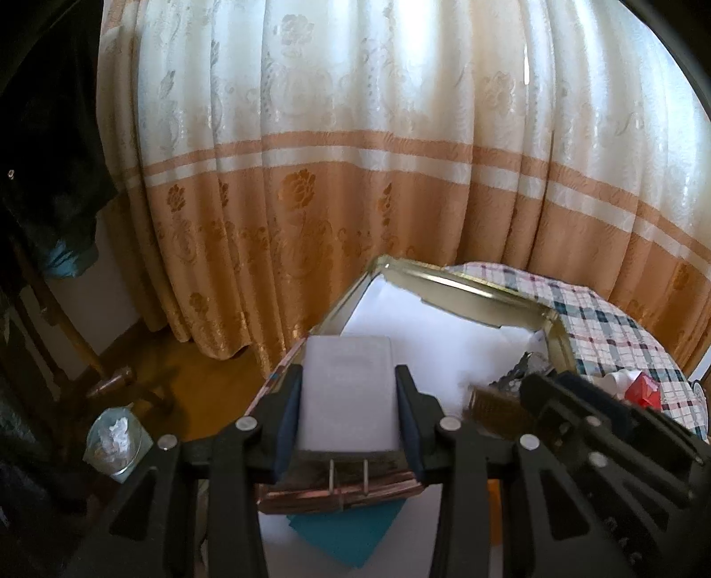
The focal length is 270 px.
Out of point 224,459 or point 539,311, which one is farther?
point 539,311

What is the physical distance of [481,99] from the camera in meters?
0.298

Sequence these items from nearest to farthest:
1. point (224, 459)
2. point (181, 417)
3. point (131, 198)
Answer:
point (224, 459)
point (131, 198)
point (181, 417)

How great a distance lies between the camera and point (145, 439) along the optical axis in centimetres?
50.1

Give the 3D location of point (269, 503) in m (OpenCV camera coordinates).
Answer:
(-0.034, 0.086, 0.091)

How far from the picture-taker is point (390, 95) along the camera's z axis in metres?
0.332

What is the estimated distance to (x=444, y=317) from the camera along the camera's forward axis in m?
0.259

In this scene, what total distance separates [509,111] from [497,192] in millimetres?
141

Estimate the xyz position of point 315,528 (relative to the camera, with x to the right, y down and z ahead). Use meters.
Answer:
(-0.014, 0.099, 0.090)

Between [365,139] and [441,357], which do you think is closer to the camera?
[441,357]

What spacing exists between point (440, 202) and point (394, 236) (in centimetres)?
11.7

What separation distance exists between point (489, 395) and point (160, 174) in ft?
2.777

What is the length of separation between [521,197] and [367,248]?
28.5 centimetres

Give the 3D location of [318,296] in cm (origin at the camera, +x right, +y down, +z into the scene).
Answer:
(-7.0, -1.9, 66.3)

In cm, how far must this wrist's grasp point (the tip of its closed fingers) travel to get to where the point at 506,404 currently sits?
9.9

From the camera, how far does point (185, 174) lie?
567mm

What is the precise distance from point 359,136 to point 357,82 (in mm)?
100

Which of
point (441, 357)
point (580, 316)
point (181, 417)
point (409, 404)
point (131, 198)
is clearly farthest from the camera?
point (181, 417)

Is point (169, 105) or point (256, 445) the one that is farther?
point (169, 105)

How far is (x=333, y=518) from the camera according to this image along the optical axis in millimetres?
94

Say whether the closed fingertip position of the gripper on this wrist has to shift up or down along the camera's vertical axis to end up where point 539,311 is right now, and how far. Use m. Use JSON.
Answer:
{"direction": "up", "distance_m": 0.028}

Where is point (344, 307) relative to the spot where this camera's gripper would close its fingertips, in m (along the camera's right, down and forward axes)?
(-0.002, -0.032, 0.088)

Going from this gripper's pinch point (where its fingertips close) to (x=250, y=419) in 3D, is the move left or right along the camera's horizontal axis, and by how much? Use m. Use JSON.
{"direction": "left", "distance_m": 0.031}

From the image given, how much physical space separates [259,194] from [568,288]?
626 millimetres

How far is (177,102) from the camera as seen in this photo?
0.446 m

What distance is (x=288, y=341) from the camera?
705 mm

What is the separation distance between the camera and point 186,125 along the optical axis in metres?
0.491
